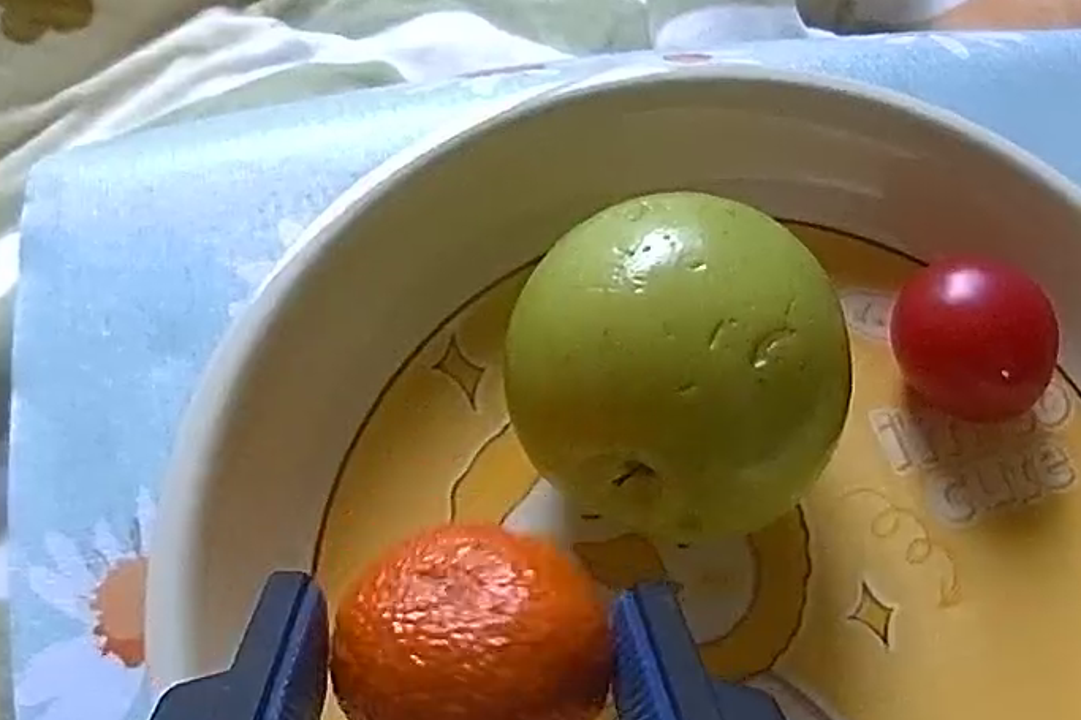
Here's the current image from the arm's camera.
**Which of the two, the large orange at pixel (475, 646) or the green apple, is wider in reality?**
the green apple

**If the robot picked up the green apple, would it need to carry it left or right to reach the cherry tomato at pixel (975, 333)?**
right

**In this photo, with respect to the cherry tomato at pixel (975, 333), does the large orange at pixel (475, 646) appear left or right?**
left

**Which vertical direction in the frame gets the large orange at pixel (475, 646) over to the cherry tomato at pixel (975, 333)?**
up

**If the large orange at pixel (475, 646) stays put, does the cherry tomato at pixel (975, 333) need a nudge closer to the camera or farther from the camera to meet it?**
closer

